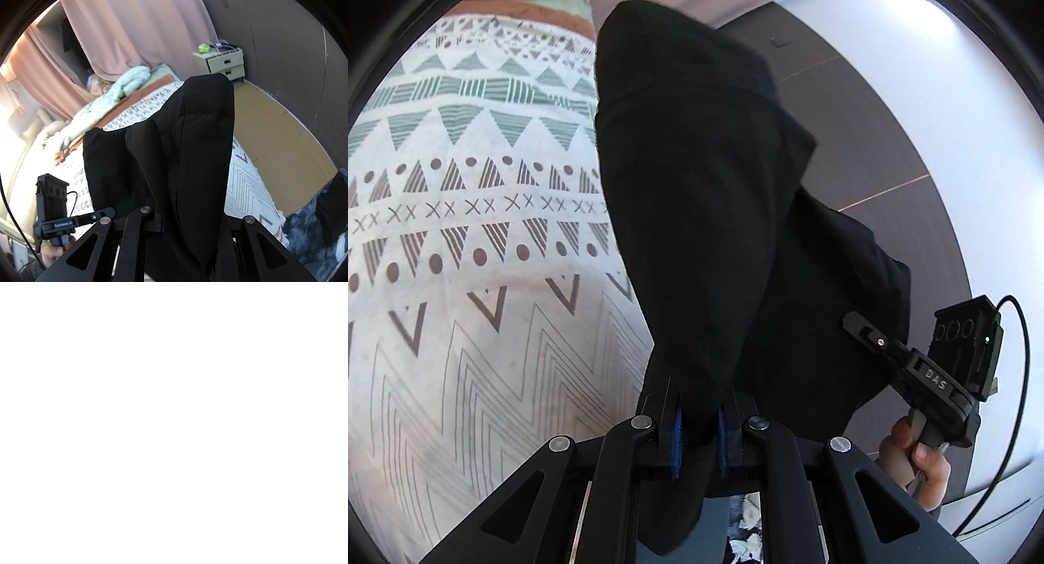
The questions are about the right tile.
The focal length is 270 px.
- Is the point at (880, 349) less than 3 in from the camera? Answer yes or no.
- no
- The patterned bedspread seen at (471, 243) is how far from the camera?
- Maybe 6.6 in.
- How much farther off is the point at (858, 422) than the point at (525, 354)?
- That's about 33.5 in.
- whether the point at (913, 313) is farther from the viewer than the point at (724, 517)
Answer yes or no.
- yes
